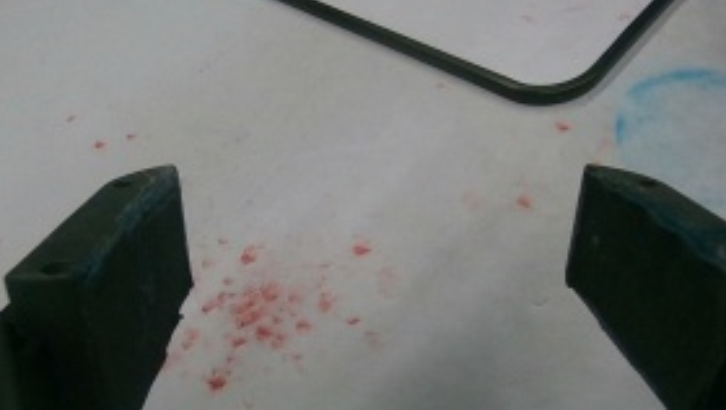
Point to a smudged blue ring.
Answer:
(714, 128)

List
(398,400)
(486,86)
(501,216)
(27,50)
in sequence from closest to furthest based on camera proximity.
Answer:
(398,400)
(501,216)
(486,86)
(27,50)

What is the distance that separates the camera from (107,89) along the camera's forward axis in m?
0.22

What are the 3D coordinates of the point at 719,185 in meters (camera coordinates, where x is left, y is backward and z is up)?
(-0.091, -0.145, 0.005)

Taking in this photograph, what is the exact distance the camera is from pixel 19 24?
0.27 m

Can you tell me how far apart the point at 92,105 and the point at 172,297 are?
0.488 feet

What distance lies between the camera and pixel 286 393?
0.13m

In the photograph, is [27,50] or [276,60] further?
[27,50]

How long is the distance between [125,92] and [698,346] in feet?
0.68

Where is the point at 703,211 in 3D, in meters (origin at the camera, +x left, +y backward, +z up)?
(-0.053, -0.088, -0.001)

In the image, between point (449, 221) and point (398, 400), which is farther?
point (449, 221)

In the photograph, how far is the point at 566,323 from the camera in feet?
0.43

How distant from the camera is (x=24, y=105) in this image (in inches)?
8.88

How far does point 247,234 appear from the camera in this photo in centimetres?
16.4

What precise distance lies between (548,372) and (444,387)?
0.02 metres

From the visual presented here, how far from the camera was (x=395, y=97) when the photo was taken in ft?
0.61

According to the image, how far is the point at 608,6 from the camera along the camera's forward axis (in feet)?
0.61

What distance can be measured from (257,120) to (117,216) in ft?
0.37
